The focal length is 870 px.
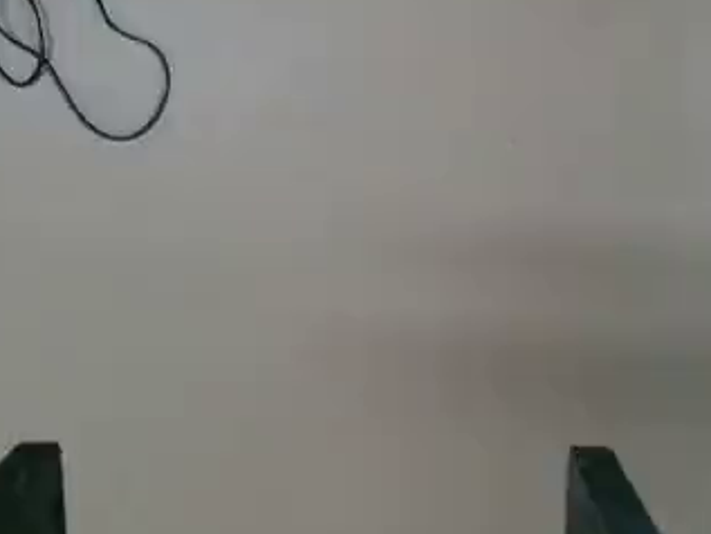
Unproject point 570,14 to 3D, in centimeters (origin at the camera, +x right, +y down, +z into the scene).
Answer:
(15.7, -18.4, 61.9)

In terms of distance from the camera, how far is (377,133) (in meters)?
0.636

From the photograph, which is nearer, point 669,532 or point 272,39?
point 272,39

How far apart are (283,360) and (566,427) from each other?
0.712 ft

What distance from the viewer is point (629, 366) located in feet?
2.146

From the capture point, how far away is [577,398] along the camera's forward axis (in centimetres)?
65.9

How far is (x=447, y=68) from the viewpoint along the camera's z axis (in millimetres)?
628

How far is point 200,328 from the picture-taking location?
663 mm

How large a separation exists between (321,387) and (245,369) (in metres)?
0.059

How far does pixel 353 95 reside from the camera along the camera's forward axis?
633mm

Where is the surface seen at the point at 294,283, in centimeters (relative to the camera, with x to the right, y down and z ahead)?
(-4.5, 1.1, 65.5)

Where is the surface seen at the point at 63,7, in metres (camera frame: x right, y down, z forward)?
(-0.217, -0.193, 0.632)

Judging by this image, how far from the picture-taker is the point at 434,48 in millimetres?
626

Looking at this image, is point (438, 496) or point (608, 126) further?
point (438, 496)

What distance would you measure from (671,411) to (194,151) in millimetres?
405

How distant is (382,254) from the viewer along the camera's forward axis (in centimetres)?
64.9

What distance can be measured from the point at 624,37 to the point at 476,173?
5.79 inches

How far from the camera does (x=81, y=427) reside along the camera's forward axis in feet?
2.224

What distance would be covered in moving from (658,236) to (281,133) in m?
0.288

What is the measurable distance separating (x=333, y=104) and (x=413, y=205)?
95mm

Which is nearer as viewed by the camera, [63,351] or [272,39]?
[272,39]
